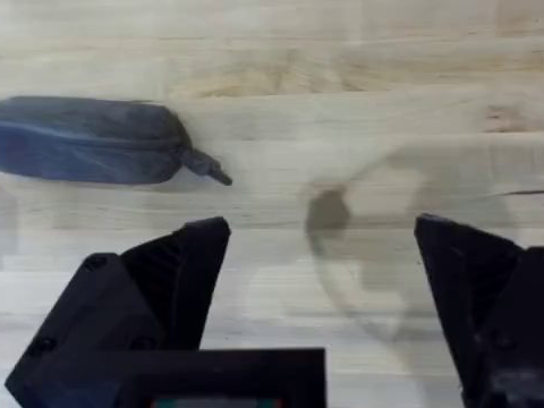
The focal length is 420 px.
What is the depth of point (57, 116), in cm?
36.2
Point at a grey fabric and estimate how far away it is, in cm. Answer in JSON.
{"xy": [73, 139], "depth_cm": 34.9}
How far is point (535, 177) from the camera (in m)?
0.39
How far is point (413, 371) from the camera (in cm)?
41.0
